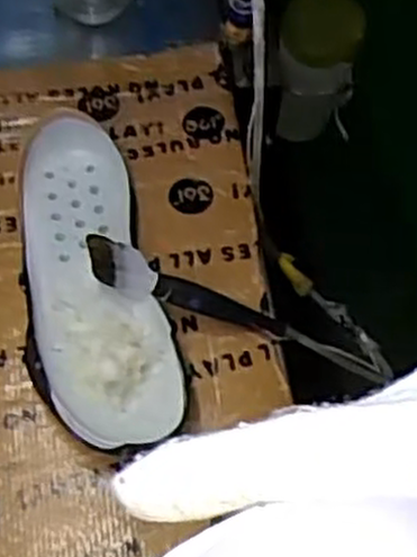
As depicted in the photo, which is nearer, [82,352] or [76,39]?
[82,352]

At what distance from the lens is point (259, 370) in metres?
0.62

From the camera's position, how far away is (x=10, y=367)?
0.61 metres

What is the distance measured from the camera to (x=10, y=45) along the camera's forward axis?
0.78 m

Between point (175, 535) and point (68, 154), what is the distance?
29.7cm

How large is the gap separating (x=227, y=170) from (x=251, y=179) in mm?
23

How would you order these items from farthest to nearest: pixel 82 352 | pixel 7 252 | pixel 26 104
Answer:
pixel 26 104
pixel 7 252
pixel 82 352

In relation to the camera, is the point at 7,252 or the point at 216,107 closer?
the point at 7,252

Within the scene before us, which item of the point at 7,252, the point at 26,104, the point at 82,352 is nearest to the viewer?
the point at 82,352

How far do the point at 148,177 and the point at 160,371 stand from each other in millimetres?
179

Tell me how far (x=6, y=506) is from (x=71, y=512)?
0.144ft

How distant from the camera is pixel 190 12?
810mm

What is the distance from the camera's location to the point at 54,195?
661 mm

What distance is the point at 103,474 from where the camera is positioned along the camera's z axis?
0.58 meters

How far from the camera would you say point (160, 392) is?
0.58 meters

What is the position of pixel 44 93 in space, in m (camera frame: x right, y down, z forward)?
(-0.138, -0.153, 0.744)

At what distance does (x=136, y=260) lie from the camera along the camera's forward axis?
597mm

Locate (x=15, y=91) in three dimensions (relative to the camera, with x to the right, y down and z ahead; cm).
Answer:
(-16.2, -15.5, 74.1)

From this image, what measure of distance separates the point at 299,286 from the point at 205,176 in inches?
6.48

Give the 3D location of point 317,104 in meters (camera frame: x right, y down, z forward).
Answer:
(0.106, -0.169, 0.888)

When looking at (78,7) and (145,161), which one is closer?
(145,161)

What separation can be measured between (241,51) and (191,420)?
1.176 ft

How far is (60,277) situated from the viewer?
62.8 cm
